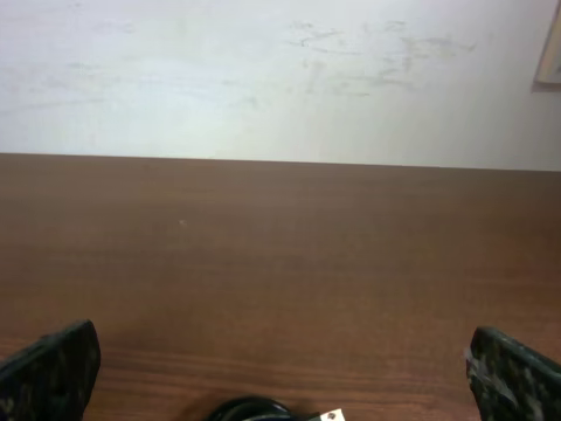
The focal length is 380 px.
For this image, determine the depth of the point at (247,183). Answer in a sentence.

The range from the camera to the point at (247,183) is 55.9 centimeters.

Estimate depth: the point at (422,282). Answer in a sentence.

Looking through the camera, the point at (422,282) is about 37.3 centimeters away.

Along the viewing direction, how far away is the point at (16,211)? Answer in a sentence.

Relative to the camera, the point at (16,211) sits at a depth of 48.6 centimeters.

closer to camera: the point at (47,388) or the point at (297,38)? Answer in a sentence.

Of the point at (297,38) and the point at (47,388), the one nearer the lens is the point at (47,388).

what's the real distance the point at (247,183) to the point at (89,167)
Answer in a sentence.

distance from the point at (247,183) to the point at (89,167) is roughly 25.9 centimeters

depth of the point at (512,257)
Answer in a sentence.

In camera coordinates, the point at (512,257) has a depth of 40.8 centimeters.

